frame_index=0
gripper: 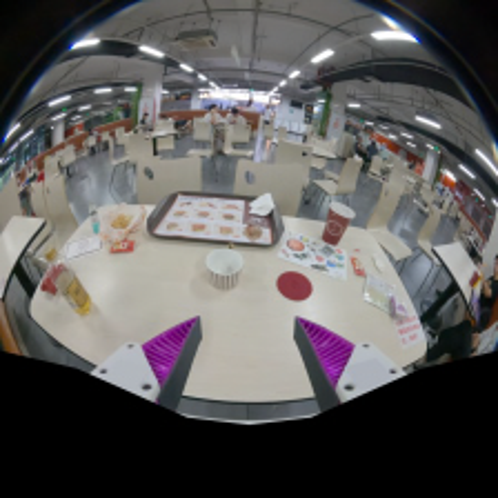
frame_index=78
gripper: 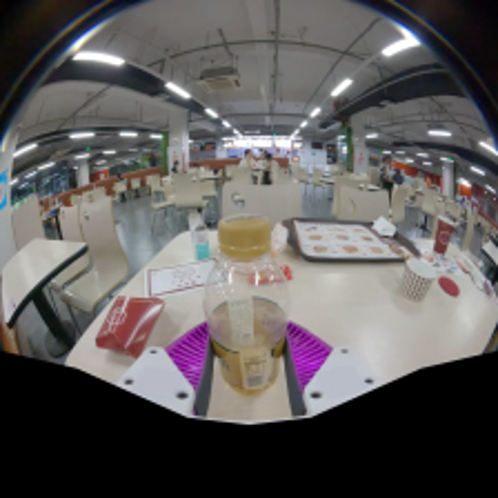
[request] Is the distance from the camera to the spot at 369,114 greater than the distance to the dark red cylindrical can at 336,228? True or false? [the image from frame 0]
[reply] True.
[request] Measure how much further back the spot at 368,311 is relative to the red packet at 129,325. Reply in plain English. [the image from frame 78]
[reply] Relative to the red packet at 129,325, the spot at 368,311 is further back by 5.5cm.
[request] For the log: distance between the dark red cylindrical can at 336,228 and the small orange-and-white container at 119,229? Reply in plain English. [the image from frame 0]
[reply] Taking depth into account, the dark red cylindrical can at 336,228 and the small orange-and-white container at 119,229 are 65.6cm apart.
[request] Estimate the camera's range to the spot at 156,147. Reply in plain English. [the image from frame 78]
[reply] The spot at 156,147 sits 629.1cm from the camera.
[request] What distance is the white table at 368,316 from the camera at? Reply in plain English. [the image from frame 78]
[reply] The distance between the lens and the white table at 368,316 is 25.9cm.
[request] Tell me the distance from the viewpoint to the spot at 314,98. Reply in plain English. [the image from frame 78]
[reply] From where the picture was taken, the spot at 314,98 is about 444.1cm away.
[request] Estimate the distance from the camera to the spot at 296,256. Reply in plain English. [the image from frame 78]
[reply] The spot at 296,256 sits 45.5cm from the camera.
